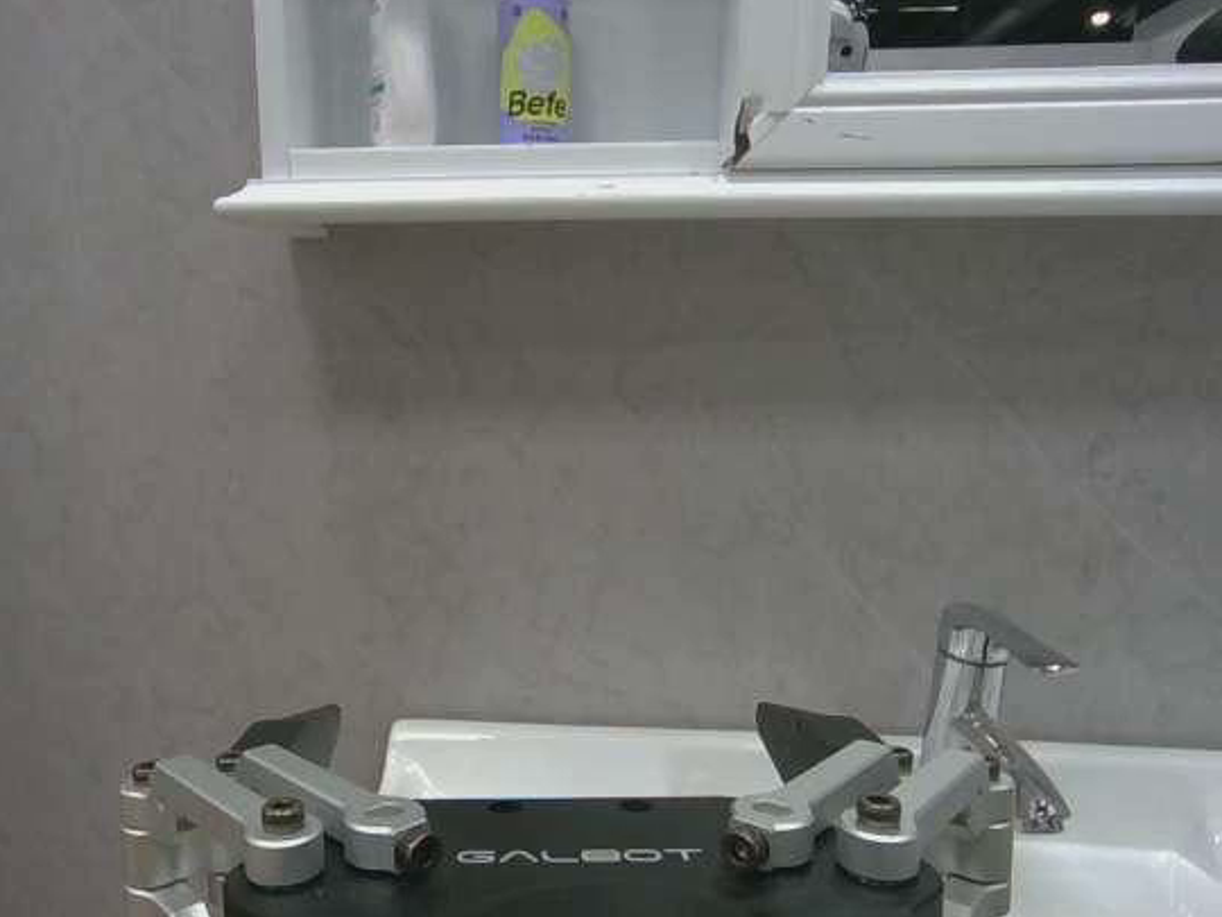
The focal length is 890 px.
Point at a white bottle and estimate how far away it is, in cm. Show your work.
Position in the image: (401, 62)
Edges: (371, 54), (430, 53)
Apparent size = sqrt((430 - 371)^2 + (54 - 53)^2) = 59 px
Real size: about 3.6 cm
Distance from the camera = focal length * real size / apparent size = 890 * 3.6 / 59 = 54.3 cm
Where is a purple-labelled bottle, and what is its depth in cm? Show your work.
Position in the image: (537, 107)
Edges: (501, 52), (571, 52)
Apparent size = 571 - 501 = 70 px
Real size: about 4.2 cm
Distance from the camera = focal length * real size / apparent size = 890 * 4.2 / 70 = 53.4 cm
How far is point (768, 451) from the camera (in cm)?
63.1
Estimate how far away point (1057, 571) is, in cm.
63.0
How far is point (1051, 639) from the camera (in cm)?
64.1
